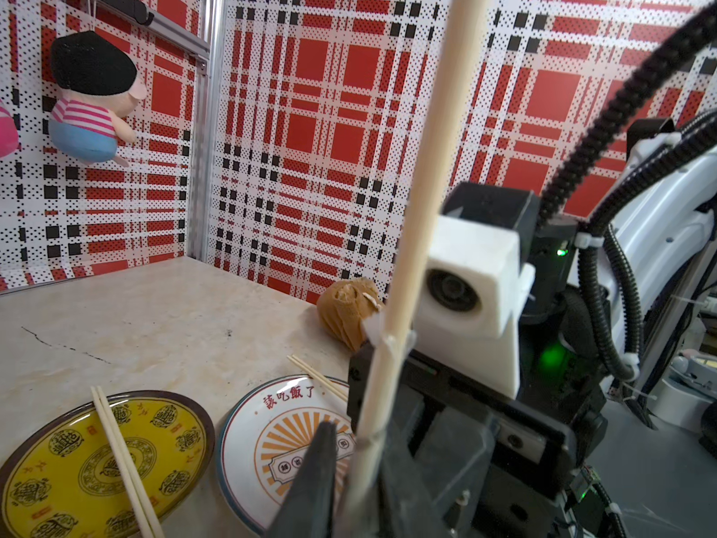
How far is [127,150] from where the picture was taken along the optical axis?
0.601 metres

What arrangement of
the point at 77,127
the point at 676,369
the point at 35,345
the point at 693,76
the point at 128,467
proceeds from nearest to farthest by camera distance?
the point at 128,467
the point at 35,345
the point at 77,127
the point at 693,76
the point at 676,369

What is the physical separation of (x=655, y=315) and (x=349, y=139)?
0.650m

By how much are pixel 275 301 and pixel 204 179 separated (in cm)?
37.3

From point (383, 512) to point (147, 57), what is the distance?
791mm

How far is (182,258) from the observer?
0.723 m

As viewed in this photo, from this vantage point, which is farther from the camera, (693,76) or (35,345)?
(693,76)

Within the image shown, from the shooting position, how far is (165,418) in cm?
31.9

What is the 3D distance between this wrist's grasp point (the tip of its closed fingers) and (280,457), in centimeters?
26.2

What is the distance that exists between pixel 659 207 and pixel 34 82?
80.5 centimetres

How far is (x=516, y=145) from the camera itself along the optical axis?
0.563 meters

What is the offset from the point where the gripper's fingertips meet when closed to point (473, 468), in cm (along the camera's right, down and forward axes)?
(4.3, 1.9, 1.7)

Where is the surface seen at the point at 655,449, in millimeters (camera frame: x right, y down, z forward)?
(454, 258, 471)

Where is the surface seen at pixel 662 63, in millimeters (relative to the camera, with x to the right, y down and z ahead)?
(99, -63, 99)

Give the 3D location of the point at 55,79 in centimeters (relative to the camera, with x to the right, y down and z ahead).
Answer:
(-44.9, -26.3, 44.0)

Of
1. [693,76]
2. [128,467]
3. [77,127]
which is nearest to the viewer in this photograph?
[128,467]

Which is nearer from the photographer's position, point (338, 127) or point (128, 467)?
point (128, 467)

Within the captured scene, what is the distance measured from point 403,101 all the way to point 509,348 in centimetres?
59.8

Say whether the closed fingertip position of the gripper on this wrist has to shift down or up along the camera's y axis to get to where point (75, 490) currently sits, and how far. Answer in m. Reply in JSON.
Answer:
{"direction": "down", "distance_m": 0.117}

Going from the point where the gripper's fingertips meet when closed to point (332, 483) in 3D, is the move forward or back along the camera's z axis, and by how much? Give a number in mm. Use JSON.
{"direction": "back", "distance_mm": 21}

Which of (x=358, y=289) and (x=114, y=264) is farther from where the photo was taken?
(x=114, y=264)

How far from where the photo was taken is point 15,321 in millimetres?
403

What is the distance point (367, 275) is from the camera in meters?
0.702

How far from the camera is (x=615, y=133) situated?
4.41 inches

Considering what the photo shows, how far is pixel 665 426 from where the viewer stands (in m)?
0.533

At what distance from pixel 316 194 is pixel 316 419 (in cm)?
47.2

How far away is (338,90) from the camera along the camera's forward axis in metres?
0.637
